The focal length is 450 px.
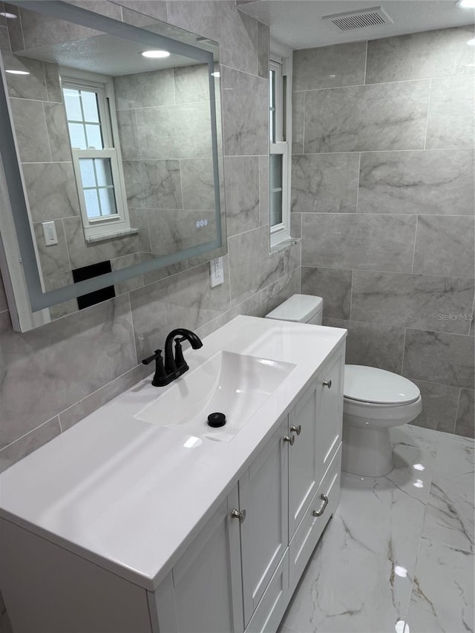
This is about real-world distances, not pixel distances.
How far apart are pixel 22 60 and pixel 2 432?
2.83 feet

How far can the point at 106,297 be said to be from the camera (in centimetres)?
131

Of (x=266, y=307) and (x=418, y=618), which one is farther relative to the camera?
(x=266, y=307)

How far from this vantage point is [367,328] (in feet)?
9.06

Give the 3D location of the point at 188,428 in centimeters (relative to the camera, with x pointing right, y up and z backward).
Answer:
(-16, -36, -143)

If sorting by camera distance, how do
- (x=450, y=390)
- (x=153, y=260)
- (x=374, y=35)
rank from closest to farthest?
(x=153, y=260), (x=374, y=35), (x=450, y=390)

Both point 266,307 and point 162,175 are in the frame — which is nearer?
point 162,175

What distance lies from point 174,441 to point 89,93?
95 cm

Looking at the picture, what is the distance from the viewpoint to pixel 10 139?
0.99m

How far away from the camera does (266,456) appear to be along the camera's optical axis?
125cm

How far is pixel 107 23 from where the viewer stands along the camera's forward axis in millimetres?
1208

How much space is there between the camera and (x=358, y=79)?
237 centimetres

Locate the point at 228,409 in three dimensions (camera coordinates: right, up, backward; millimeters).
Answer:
(-33, -326, -1567)

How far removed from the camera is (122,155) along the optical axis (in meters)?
1.32

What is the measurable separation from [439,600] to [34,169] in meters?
2.02

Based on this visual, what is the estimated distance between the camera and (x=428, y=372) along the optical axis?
265cm

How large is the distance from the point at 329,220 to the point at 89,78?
1759 mm

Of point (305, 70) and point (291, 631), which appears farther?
point (305, 70)

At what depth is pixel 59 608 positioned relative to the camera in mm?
1021

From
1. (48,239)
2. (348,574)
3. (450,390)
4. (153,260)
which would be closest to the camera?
(48,239)

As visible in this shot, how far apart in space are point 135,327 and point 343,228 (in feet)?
5.29

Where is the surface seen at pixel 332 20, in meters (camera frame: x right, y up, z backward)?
(0.41, 1.29, -1.95)

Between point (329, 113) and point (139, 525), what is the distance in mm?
2328
